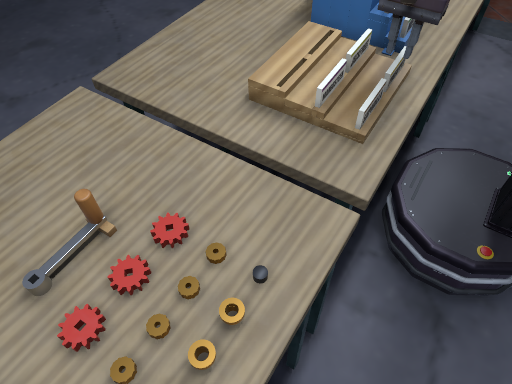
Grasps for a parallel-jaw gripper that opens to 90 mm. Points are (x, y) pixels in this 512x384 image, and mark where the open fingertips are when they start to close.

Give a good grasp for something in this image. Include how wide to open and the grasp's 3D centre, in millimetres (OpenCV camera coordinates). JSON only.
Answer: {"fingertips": [[183, 368], [223, 347]], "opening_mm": 56, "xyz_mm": [-66, 209, 494]}

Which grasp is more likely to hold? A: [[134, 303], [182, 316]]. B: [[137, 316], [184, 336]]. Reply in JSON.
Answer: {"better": "B", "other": "slips"}

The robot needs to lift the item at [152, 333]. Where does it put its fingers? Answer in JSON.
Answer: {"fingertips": [[140, 340], [176, 316]]}

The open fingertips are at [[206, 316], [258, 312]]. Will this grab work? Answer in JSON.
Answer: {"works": true}

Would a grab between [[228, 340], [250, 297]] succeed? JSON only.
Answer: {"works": true}

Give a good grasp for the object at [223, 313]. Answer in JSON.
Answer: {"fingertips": [[212, 319], [253, 311]]}

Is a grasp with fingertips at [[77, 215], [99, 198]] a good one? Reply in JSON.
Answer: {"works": true}

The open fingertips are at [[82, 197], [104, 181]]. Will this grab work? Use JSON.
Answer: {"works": false, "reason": "finger_hits_object"}

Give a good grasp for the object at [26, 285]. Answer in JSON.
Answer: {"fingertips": [[49, 251], [79, 270]]}

